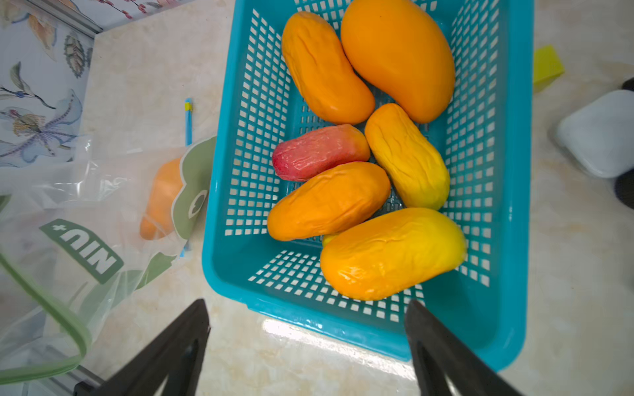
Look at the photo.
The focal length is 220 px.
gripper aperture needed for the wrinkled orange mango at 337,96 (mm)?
63 mm
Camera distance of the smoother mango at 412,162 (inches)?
8.3 in
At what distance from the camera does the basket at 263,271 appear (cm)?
24.2 cm
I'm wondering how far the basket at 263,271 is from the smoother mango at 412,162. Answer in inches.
7.3 in
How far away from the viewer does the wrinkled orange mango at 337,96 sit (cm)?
24.8 cm
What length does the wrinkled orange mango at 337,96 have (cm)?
14.2 cm
